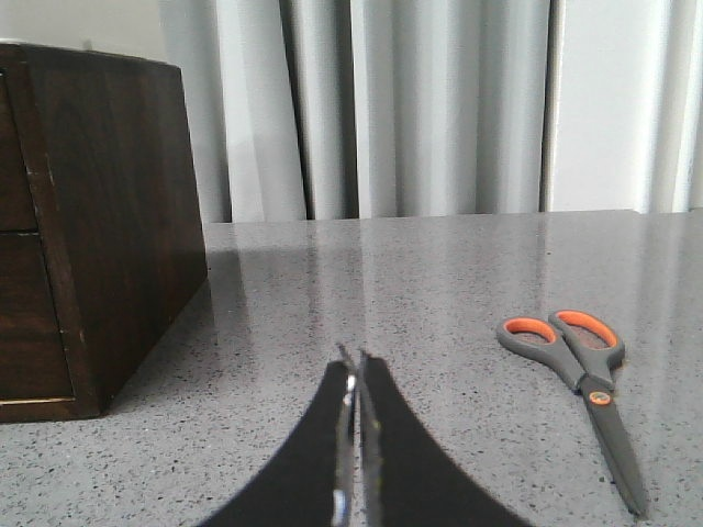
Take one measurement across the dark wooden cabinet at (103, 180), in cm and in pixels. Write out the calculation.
Physical span ≈ 21.9 cm
Edge pixels: (103, 53), (103, 413)
Apparent span = 413 − 53 = 360 px
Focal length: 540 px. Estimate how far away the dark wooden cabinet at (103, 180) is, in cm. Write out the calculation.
Depth = focal length × physical span / apparent span = 540 × 21.9 / 360 = 32.9 cm
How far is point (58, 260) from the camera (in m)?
0.287
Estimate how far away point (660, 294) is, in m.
0.458
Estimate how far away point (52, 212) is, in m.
0.280
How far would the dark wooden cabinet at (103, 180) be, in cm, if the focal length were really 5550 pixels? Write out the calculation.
Depth = focal length × physical span / apparent span = 5550 × 21.9 / 360 = 337.6 cm
